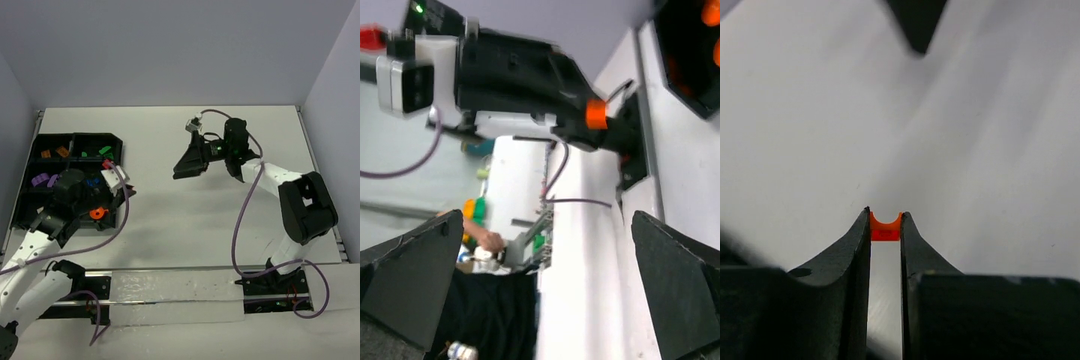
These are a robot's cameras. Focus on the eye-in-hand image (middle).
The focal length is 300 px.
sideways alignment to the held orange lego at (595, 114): 35 millimeters right
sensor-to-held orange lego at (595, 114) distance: 235 millimeters
